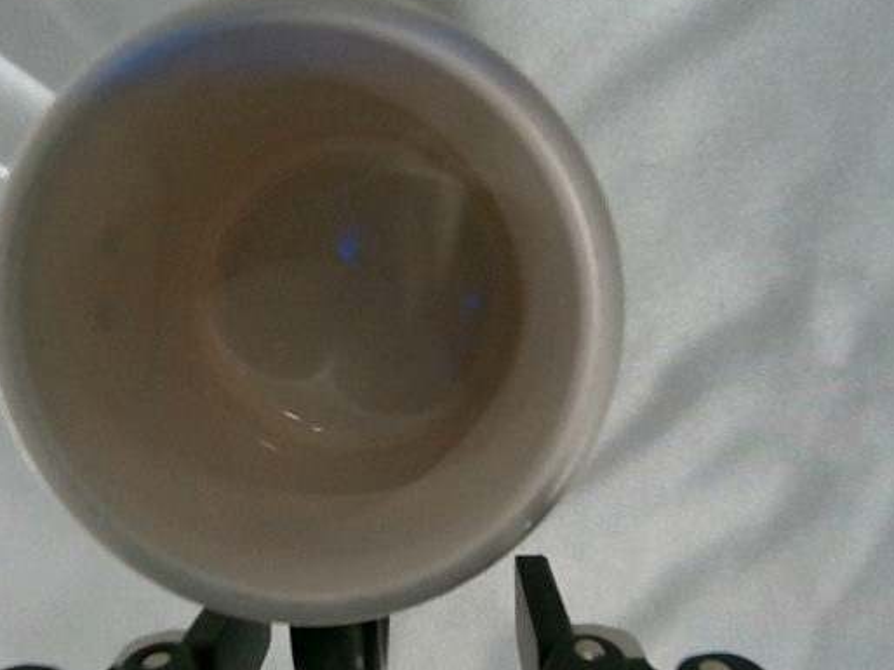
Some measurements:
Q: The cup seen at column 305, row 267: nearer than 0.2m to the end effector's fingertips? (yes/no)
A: yes
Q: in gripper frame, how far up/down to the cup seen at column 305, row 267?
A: up by 0.076m
